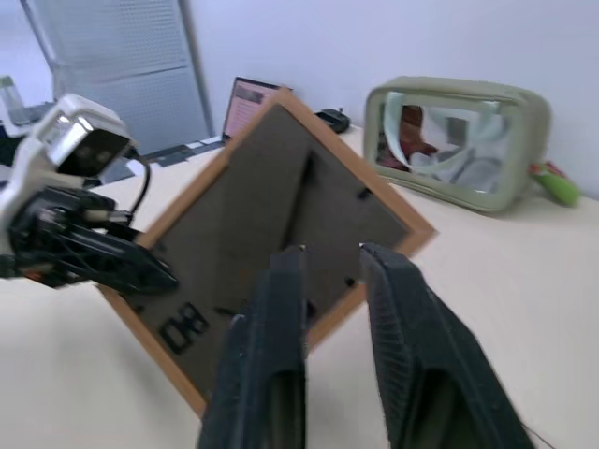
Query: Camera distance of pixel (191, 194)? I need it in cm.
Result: roughly 23 centimeters
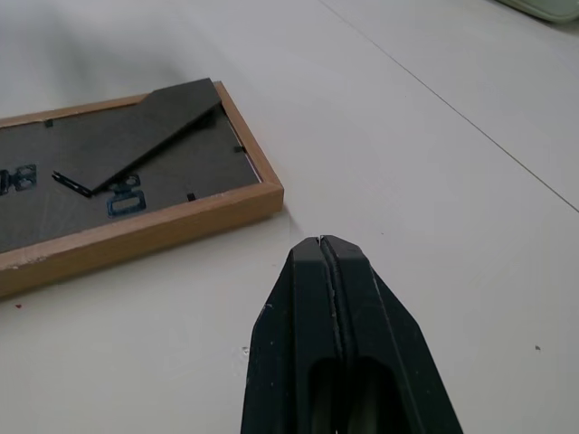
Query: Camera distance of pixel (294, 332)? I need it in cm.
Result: roughly 6 centimeters
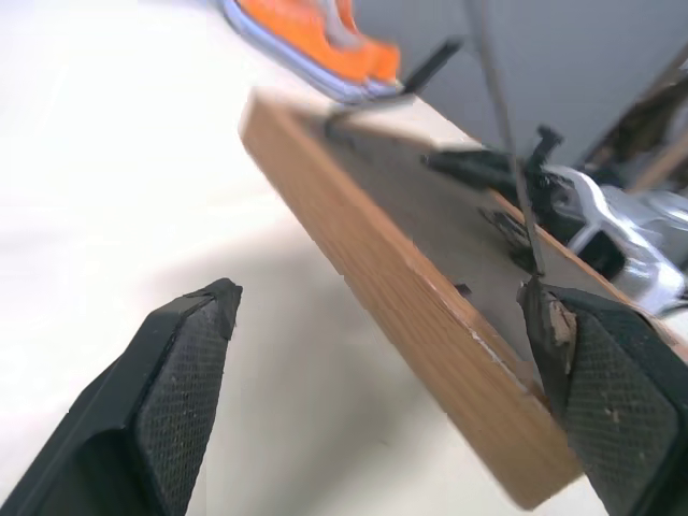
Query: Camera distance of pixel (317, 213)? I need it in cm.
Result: roughly 13 centimeters
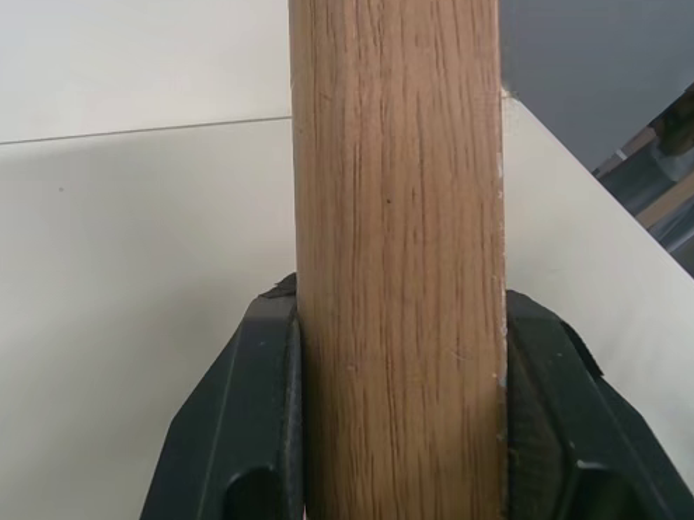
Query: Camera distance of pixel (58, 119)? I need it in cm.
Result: roughly 26 centimeters
